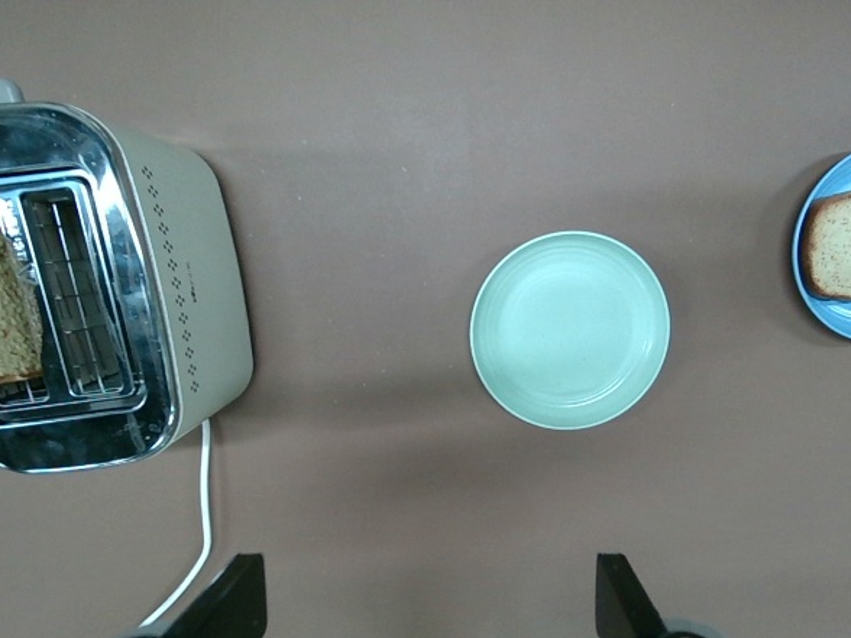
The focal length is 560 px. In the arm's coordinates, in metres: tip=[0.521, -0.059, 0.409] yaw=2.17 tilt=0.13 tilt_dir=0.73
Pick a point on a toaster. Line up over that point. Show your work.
Toaster: at (113, 220)
Spot straight below the gripper: (450, 327)
Gap right in the image ≈ -0.217 m
Gap up in the image ≈ 0.109 m
Image right, in the arm's axes = (cos(yaw), sin(yaw)) = (cos(2.17), sin(2.17)) = (-0.564, 0.826)
Image up, in the arm's axes = (-sin(yaw), cos(yaw)) = (-0.826, -0.564)
Move = gap right × image right + gap up × image up = -0.217 × (-0.564, 0.826) + 0.109 × (-0.826, -0.564) = (0.032, -0.241) m
Target = tip + move = (0.521, -0.059) + (0.032, -0.241) = (0.553, -0.300) m
Distance to move = √(0.032² + (-0.241)²) = 0.243 m
Lined up already (within 0.02 m)? 0.243 ≥ 0.02, so no
